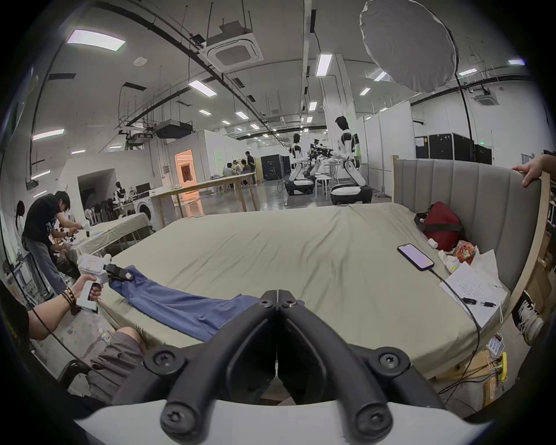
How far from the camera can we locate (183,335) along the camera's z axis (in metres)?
0.30

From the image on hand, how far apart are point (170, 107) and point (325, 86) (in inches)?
281.11

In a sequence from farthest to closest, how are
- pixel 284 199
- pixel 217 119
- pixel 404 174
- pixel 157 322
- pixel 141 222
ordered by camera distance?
pixel 217 119 > pixel 284 199 > pixel 141 222 > pixel 404 174 > pixel 157 322

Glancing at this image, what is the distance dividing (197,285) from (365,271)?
1.826ft

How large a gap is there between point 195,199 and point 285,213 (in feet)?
21.84

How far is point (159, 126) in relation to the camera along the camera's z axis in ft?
15.57

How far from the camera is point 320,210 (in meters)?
1.15

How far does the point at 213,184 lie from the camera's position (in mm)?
2086

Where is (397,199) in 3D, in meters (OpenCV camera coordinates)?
(0.901, -0.177, 1.021)

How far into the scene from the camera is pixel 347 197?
7.998 feet

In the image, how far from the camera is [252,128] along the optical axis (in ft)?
25.46

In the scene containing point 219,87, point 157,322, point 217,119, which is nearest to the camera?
point 157,322

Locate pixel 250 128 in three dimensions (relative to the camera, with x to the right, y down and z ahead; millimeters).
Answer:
(-1464, -5007, 7759)

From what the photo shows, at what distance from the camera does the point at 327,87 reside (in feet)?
14.82

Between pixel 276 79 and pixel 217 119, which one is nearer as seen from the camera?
pixel 276 79

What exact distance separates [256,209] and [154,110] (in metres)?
7.58

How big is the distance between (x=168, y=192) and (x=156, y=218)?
23.99 inches

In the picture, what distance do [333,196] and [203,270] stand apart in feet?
8.01

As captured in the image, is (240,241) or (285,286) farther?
(240,241)

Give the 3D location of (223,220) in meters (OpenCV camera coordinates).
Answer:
(-0.425, -0.018, 1.231)

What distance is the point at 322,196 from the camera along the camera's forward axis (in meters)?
3.66

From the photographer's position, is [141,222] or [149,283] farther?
[141,222]

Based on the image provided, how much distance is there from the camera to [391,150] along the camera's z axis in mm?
2410
